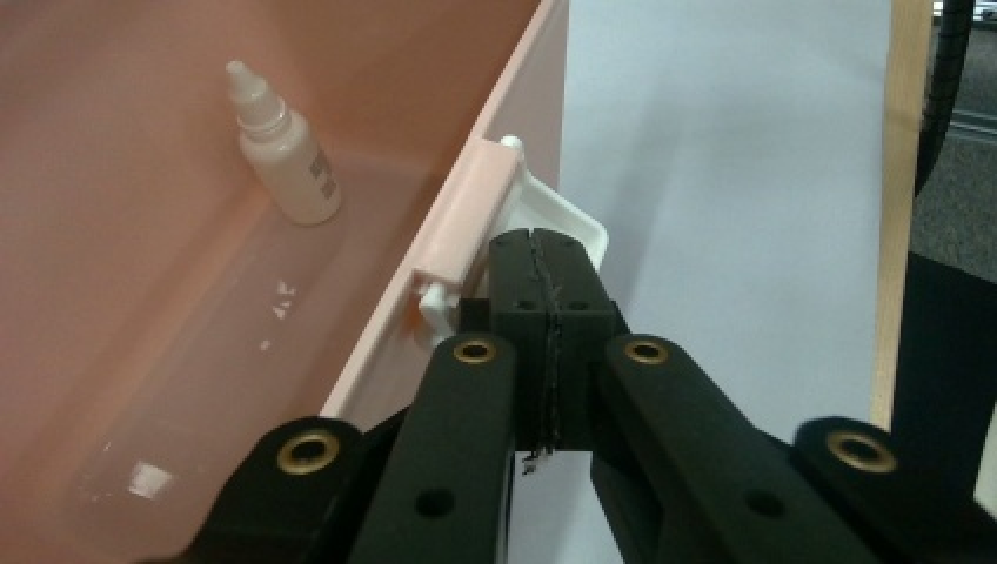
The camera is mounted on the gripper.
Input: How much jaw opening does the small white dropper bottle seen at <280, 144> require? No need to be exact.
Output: Around 31 mm
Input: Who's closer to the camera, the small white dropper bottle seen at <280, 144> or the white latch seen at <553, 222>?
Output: The white latch
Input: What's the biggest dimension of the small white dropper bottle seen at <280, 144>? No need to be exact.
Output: Around 80 mm
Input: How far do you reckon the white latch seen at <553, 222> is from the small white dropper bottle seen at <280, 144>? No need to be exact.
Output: Around 144 mm
